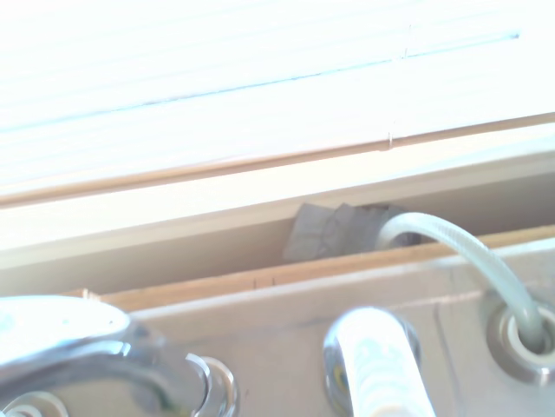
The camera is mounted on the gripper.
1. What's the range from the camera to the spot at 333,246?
In this image, the depth of the spot at 333,246 is roughly 18.9 inches.
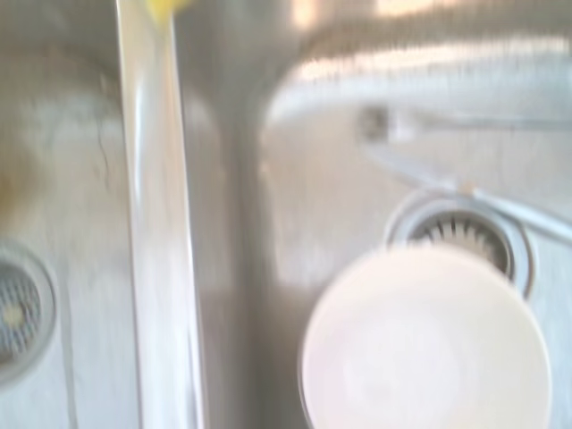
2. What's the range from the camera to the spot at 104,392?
In this image, the depth of the spot at 104,392 is roughly 17.2 inches.
